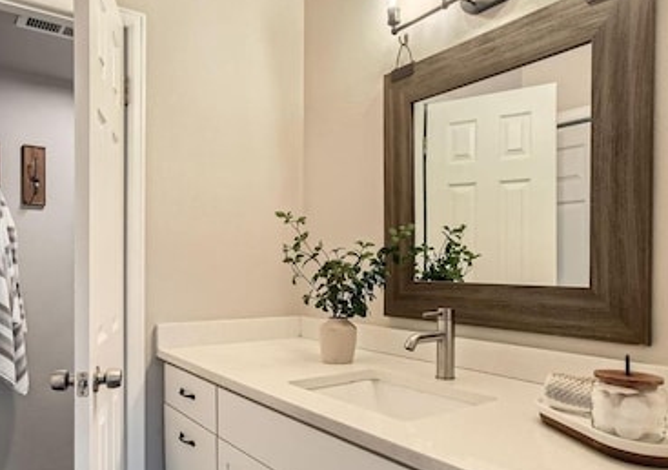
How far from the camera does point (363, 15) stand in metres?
1.90

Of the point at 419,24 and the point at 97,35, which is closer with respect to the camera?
the point at 97,35

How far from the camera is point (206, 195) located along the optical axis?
186 centimetres

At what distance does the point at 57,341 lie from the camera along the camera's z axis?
2303 millimetres

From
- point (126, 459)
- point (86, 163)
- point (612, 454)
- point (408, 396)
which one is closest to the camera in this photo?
point (612, 454)

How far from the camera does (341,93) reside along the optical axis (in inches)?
77.2

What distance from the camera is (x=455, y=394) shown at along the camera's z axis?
1204 millimetres

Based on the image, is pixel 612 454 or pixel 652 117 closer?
pixel 612 454

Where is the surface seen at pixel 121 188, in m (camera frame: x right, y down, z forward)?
(-0.72, -0.15, 1.64)

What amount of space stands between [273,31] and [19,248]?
1.52m

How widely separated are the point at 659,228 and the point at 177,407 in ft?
4.65

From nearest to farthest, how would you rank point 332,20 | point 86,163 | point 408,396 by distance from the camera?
1. point 86,163
2. point 408,396
3. point 332,20

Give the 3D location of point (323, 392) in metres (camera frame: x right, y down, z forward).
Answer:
(-0.03, 0.44, 1.33)

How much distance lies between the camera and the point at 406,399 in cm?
133

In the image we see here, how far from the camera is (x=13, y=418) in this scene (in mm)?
2164

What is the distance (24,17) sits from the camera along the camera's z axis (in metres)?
1.66

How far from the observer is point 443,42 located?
5.29 ft

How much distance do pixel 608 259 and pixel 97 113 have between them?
4.06ft

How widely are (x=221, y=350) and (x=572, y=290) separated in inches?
43.7

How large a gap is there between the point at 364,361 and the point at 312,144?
3.14 ft

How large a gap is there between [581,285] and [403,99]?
0.82 metres

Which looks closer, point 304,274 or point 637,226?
point 637,226

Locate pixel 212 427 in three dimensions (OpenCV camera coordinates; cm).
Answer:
(-35, 55, 135)
